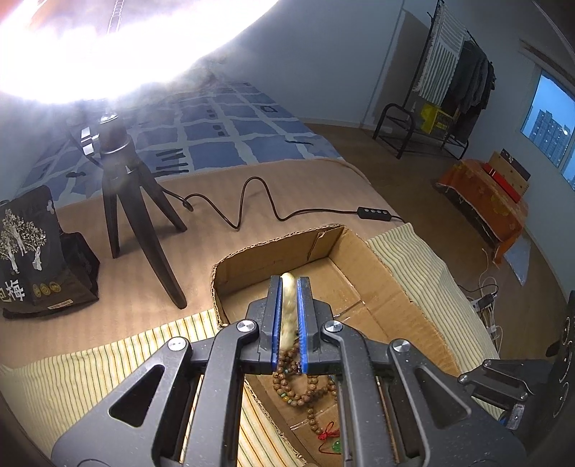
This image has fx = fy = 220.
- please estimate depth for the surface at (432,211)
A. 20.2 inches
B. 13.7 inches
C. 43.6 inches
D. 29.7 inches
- C. 43.6 inches
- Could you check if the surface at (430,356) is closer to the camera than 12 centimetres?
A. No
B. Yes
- A. No
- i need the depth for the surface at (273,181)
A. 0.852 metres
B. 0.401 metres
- B. 0.401 metres
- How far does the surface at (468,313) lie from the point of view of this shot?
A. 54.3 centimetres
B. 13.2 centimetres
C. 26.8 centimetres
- C. 26.8 centimetres
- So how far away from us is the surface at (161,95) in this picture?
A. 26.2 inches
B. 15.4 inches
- A. 26.2 inches
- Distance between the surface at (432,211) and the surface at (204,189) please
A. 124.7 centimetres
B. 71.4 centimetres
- A. 124.7 centimetres
